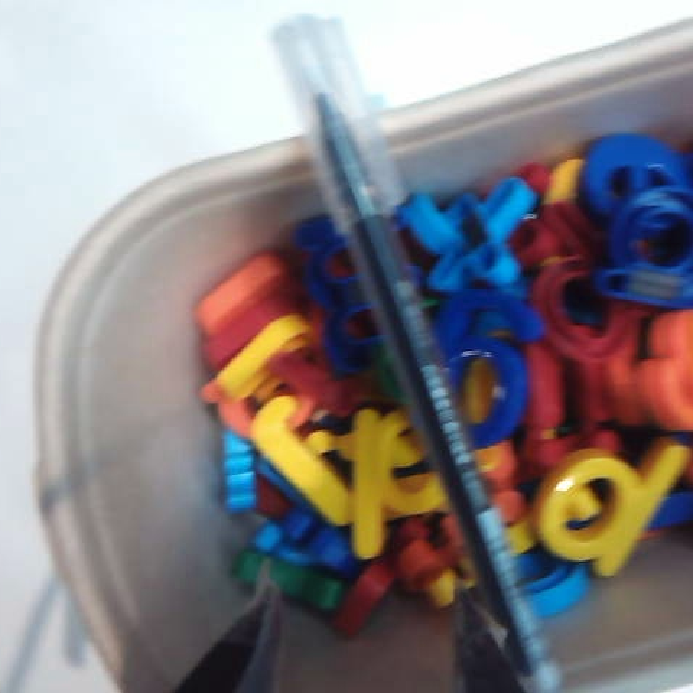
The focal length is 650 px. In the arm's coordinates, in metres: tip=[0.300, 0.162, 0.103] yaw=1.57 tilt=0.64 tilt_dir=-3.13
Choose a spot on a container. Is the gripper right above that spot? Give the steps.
Container: at (146, 542)
Where the gripper would land: (389, 536)
Offset right in the image ≈ -0.048 m
Offset up in the image ≈ 0.000 m
Image right, in the arm's axes = (cos(yaw), sin(yaw)) = (cos(1.57), sin(1.57)) = (0.001, 1.000)
Image up, in the arm's axes = (-sin(yaw), cos(yaw)) = (-1.000, 0.001)
Move = offset right × image right + offset up × image up = -0.048 × (0.001, 1.000) + 0.000 × (-1.000, 0.001) = (0.000, -0.048) m
Target = tip + move = (0.300, 0.162) + (0.000, -0.048) = (0.300, 0.114) m
Length of the move = √(0.000² + (-0.048)²) = 0.048 m
Lined up (within 0.02 m)? 0.048 ≥ 0.02, so no
